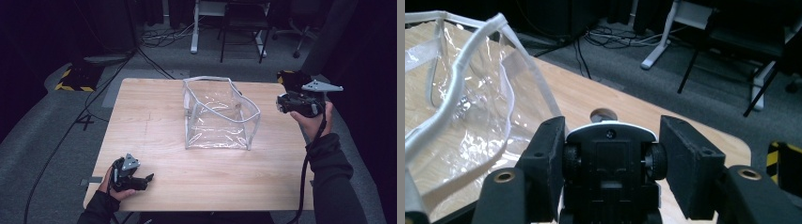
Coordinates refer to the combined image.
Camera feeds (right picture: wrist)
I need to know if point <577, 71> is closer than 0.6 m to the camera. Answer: no
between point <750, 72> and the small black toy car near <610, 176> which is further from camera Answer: point <750, 72>
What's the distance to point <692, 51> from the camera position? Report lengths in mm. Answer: about 1895 mm
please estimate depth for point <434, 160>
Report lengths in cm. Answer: about 31.2 cm
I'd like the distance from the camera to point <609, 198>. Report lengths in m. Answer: about 0.092 m
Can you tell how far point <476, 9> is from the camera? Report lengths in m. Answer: about 1.413 m
